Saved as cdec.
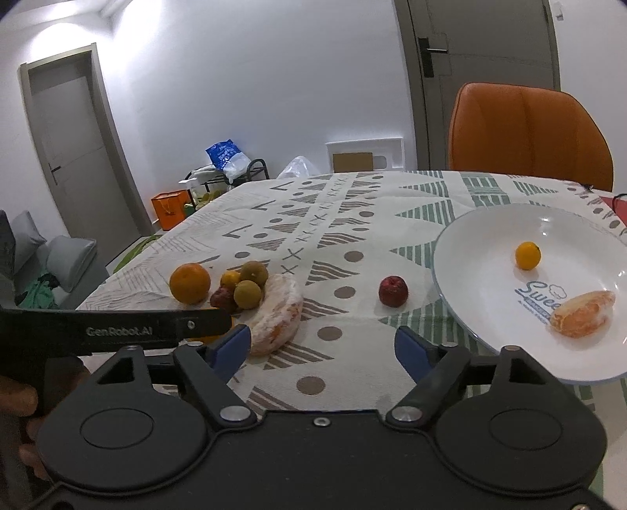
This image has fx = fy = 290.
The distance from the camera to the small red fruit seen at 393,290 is 0.221 metres.
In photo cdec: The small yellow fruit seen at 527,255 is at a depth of 0.208 metres.
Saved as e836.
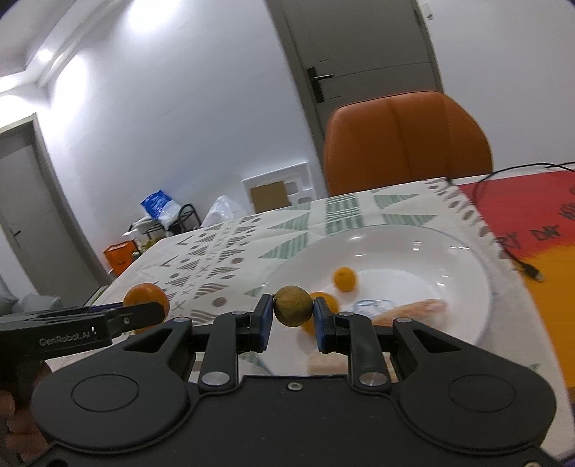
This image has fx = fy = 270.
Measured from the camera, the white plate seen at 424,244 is 0.253 metres away.
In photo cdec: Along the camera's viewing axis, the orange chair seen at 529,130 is 0.550 metres out.
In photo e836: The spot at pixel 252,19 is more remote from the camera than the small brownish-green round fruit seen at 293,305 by 1.119 metres.
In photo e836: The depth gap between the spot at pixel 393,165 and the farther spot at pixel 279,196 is 1.076 metres.
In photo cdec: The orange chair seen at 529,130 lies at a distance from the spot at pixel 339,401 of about 0.765 metres.
